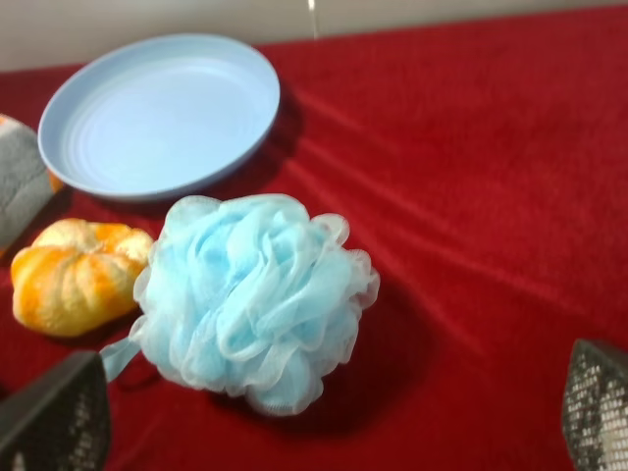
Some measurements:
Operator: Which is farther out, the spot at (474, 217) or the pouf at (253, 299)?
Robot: The spot at (474, 217)
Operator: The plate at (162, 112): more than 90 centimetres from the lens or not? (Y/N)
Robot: N
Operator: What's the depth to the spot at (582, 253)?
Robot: 44.2 centimetres
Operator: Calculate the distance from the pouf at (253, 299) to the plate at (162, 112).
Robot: 32.5 centimetres
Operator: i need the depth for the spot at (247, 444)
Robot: 38.1 centimetres
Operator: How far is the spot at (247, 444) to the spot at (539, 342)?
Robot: 20.2 centimetres
